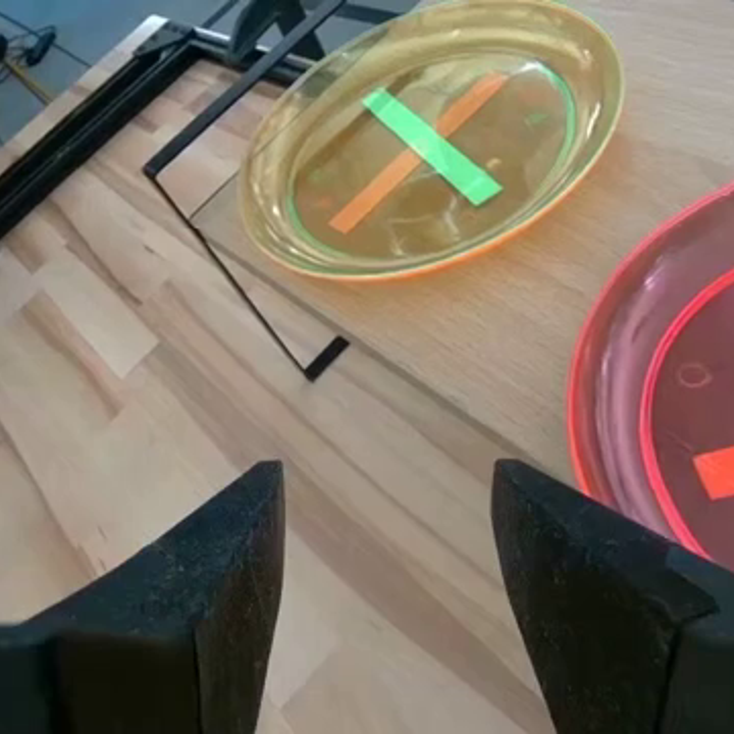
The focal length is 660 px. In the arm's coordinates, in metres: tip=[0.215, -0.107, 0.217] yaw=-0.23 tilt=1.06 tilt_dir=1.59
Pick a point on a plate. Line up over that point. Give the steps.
Plate: pixel (435, 133)
Where the gripper would land: (497, 617)
Error right in the picture ~ 0.005 m (measured in the arm's xy plane; from this camera angle, the point appears left of the landing spot)
Error up in the picture ~ 0.193 m
Picture right, in the arm's axes = (cos(yaw), sin(yaw)) = (cos(-0.23), sin(-0.23)) = (0.974, -0.228)
Picture up, in the arm's axes = (-sin(yaw), cos(yaw)) = (0.228, 0.974)
Move = error right * picture right + error up * picture up = 0.005 * (0.974, -0.228) + 0.193 * (0.228, 0.974) = (0.049, 0.187) m
Target = tip + move = (0.215, -0.107) + (0.049, 0.187) = (0.264, 0.080) m
Distance to move = sqrt(0.049**2 + 0.187**2) = 0.193 m
Lined up already (within 0.02 m)? 0.193 >= 0.02, so no
